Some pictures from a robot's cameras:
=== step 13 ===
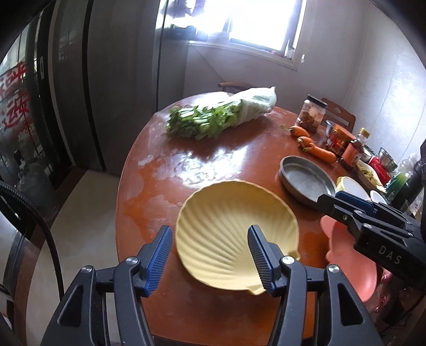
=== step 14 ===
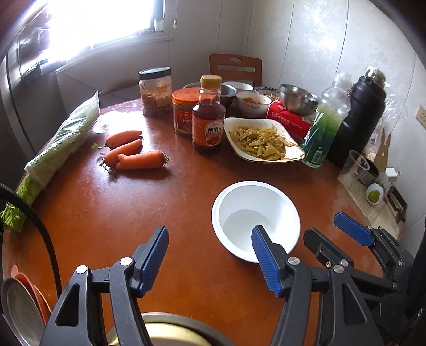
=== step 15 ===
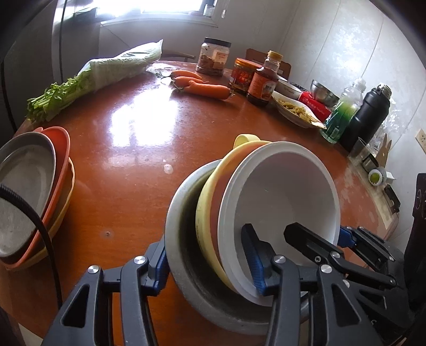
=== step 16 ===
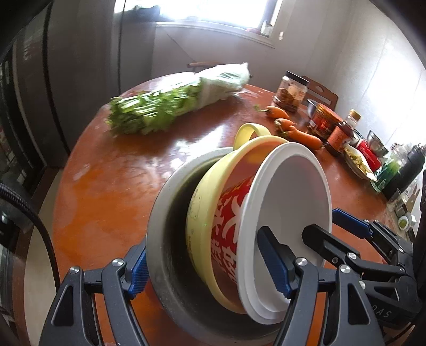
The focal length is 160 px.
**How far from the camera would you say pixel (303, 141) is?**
337 millimeters

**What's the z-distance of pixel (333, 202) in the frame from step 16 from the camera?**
250 millimeters

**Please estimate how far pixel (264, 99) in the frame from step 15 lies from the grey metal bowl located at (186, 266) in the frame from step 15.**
404 millimeters

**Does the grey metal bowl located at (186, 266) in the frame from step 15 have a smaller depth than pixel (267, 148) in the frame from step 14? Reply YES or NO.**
YES

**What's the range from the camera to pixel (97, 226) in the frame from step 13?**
869 millimeters

